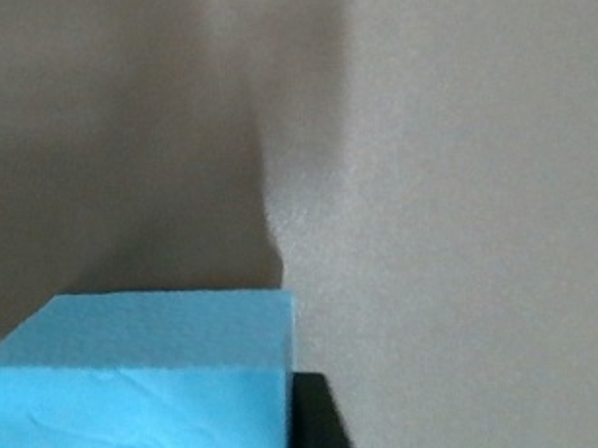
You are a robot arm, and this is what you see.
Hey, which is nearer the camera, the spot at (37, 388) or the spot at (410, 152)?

The spot at (37, 388) is in front.

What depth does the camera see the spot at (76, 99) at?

Close to 6 inches.

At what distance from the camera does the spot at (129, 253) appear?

Around 7 inches.

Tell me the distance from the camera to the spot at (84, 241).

Somewhere near 7 inches.

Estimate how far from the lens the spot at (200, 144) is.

I'd estimate 7 inches.

